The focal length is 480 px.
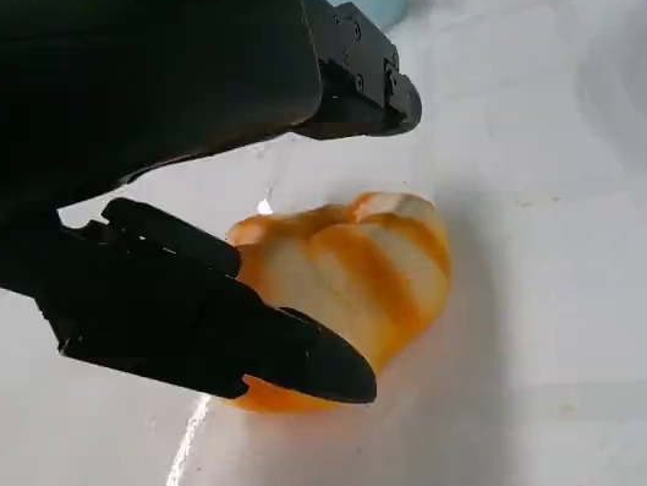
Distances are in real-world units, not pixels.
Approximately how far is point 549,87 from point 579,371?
0.17m

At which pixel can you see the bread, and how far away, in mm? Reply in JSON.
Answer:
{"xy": [355, 271], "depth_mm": 165}

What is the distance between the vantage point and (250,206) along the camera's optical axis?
0.30 m

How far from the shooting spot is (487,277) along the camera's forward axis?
195mm

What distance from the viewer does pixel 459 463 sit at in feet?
0.49

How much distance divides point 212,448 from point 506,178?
0.18m

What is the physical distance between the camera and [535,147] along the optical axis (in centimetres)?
23.3

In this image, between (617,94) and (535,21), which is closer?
(617,94)

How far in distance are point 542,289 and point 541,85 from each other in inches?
5.49

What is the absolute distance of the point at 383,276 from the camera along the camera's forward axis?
0.17 metres

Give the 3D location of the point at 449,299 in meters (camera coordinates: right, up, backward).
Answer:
(0.051, -0.023, -0.194)

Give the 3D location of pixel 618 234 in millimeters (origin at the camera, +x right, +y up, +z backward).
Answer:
(113, 3, -182)

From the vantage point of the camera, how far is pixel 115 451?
0.699 ft

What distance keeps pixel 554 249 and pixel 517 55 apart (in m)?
0.16

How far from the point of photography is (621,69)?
0.806 feet

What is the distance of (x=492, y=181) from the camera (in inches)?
8.98

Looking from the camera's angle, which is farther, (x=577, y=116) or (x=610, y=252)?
(x=577, y=116)

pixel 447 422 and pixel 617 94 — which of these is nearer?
pixel 447 422
